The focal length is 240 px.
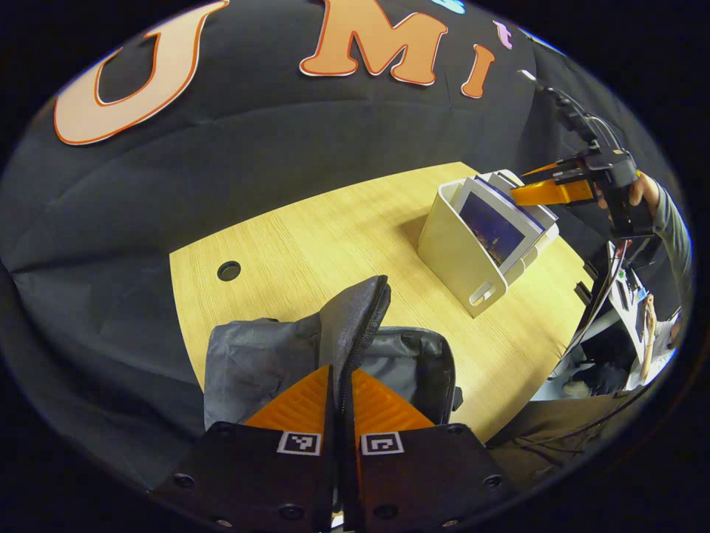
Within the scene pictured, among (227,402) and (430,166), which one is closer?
(227,402)

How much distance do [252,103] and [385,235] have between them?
45.2 centimetres

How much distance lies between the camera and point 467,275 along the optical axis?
428 millimetres

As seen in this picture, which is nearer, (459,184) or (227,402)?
(227,402)

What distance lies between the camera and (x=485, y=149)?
76.4 cm

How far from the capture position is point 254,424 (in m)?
0.069

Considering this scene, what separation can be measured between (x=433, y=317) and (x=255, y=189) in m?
0.510

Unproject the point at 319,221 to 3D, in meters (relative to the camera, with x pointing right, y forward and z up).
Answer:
(-0.090, 0.587, 0.130)

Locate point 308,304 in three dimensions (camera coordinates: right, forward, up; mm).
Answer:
(-88, 442, -83)

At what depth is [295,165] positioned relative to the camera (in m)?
0.498

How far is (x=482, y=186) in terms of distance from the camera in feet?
1.120

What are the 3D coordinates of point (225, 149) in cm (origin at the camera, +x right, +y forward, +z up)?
(-24.4, 35.5, 26.0)

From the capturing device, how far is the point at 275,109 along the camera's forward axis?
1.098ft

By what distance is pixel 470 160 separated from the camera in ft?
2.704

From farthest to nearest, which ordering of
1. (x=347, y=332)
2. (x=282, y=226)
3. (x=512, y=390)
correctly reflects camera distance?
(x=282, y=226) → (x=512, y=390) → (x=347, y=332)

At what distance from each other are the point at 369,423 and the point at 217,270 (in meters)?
0.503

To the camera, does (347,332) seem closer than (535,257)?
Yes

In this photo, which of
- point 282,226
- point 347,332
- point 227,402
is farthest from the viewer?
point 282,226

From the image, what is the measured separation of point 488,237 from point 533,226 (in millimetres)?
98

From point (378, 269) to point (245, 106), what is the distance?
1.519 ft

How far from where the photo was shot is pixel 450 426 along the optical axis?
0.215 feet

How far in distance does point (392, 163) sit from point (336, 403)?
2.470ft

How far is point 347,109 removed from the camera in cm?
41.7
